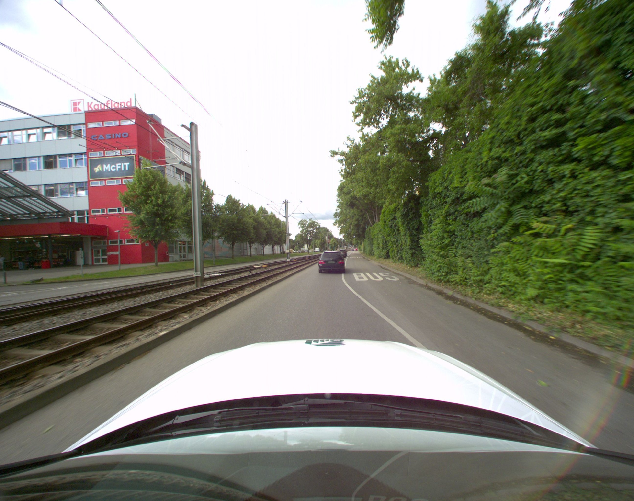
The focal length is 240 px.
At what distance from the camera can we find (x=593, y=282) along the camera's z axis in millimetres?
3893

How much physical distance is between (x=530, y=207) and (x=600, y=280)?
186 cm

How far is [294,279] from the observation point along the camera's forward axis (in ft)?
40.2

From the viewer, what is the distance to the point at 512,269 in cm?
552

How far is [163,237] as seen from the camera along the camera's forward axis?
2781 cm

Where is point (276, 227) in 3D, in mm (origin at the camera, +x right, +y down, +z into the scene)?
(-14009, -6496, 73284)

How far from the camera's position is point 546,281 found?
15.0 ft

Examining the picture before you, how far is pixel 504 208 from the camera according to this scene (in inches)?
203

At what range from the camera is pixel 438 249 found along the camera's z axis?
28.7 feet

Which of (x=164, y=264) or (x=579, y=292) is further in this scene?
(x=164, y=264)

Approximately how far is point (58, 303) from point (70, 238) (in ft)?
128

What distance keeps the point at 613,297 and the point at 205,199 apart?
38399 millimetres

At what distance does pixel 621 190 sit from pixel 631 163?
1.35ft

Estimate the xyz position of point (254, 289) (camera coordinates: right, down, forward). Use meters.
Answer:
(-2.42, 1.44, 8.58)

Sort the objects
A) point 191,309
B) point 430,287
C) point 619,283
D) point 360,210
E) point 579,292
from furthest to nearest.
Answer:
point 360,210
point 430,287
point 191,309
point 579,292
point 619,283

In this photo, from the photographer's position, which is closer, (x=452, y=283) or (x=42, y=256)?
(x=452, y=283)

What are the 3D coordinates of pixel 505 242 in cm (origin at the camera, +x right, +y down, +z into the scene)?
(458, -16, 592)

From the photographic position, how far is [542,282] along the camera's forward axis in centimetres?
465

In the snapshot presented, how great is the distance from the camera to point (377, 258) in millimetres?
29829

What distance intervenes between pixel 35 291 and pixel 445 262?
22.2 metres

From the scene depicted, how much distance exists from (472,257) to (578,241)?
10.6 ft

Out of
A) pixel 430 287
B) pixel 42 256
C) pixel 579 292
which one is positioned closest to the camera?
pixel 579 292

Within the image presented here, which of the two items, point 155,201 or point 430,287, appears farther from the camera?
point 155,201
